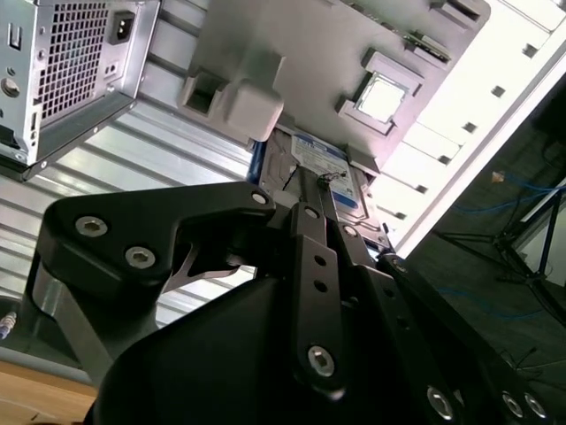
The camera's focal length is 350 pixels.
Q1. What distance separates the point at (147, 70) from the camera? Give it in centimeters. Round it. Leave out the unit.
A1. 33

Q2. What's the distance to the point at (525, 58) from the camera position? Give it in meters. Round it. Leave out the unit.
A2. 0.31

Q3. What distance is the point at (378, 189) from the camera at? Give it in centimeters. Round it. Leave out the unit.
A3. 39

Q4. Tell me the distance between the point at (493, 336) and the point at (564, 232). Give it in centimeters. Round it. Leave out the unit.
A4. 69

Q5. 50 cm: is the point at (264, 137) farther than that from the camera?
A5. Nope.

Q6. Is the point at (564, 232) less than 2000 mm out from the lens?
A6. Yep.

